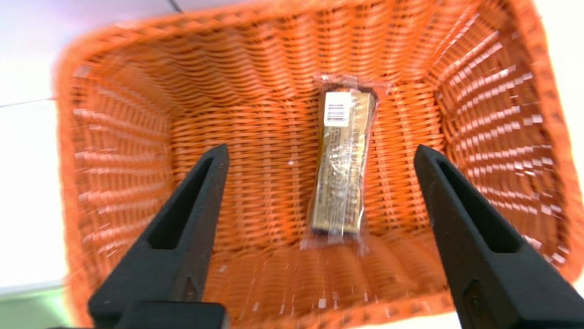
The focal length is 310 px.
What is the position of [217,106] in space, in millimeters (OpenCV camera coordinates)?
(-64, -50, 266)

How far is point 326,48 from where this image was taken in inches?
8.58

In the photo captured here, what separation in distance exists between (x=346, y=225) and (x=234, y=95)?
13.8 cm

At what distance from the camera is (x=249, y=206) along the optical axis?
0.835 feet

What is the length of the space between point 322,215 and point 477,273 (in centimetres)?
14.0

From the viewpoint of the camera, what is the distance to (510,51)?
0.189 meters

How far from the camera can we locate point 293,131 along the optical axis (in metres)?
0.261

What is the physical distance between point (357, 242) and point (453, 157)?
103 mm

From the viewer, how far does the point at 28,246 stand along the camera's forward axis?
0.902ft

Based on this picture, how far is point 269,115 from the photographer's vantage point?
0.263 m

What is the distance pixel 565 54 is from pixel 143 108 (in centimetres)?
36.2

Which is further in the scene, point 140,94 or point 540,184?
point 140,94

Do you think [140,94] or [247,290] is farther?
[140,94]

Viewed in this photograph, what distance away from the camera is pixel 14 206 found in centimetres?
28.2

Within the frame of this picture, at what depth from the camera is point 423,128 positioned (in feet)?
0.828

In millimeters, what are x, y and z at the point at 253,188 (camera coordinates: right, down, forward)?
(-32, 20, 257)

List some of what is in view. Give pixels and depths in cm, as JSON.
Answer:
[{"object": "snack bar", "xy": [341, 160], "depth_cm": 21.5}]

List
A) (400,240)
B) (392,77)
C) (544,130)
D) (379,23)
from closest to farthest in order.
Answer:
(544,130) → (379,23) → (400,240) → (392,77)
